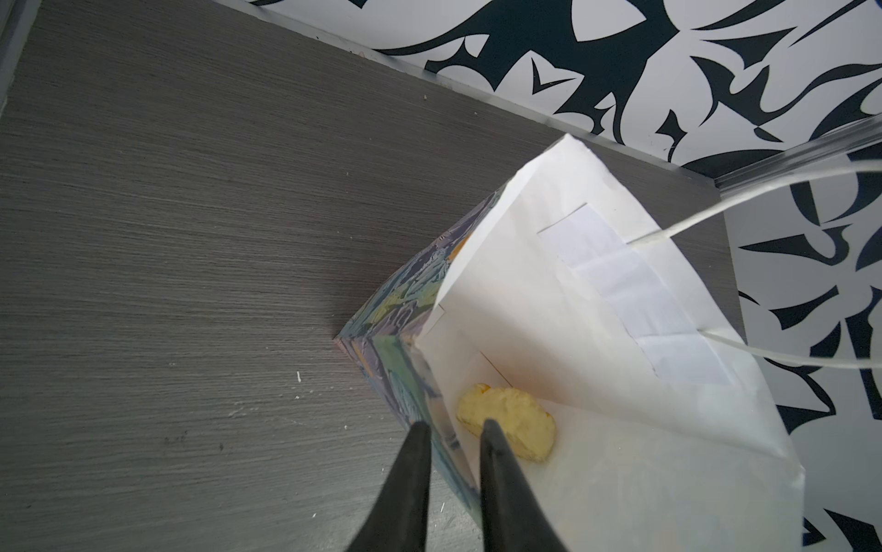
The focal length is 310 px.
Question: How far must the fingertips go to be at the golden-yellow bread in metres? Return JSON.
Answer: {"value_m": 0.192}

